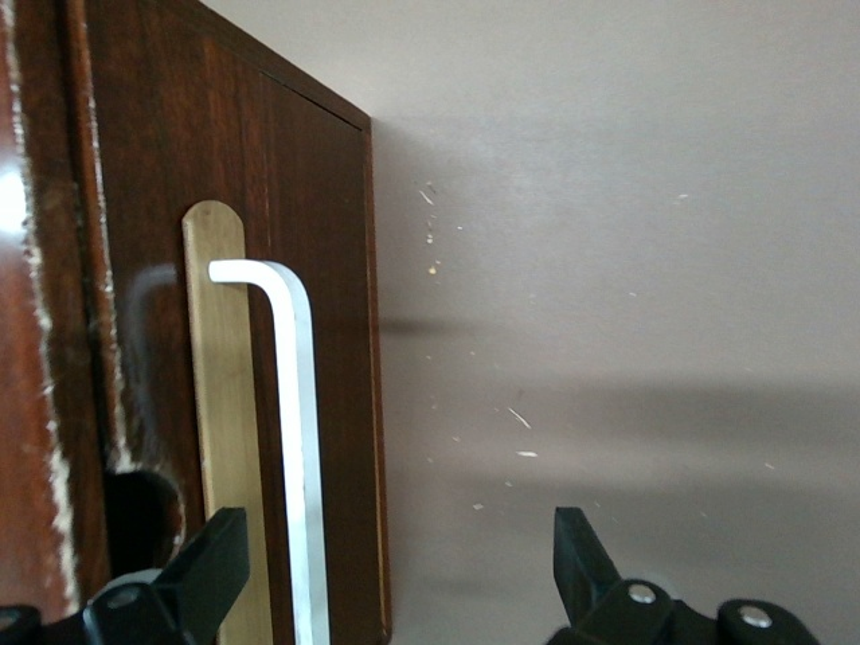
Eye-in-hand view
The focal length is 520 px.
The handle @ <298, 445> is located 44mm from the end effector's fingertips.
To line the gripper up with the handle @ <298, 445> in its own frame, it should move 35mm to the left and 22mm up.
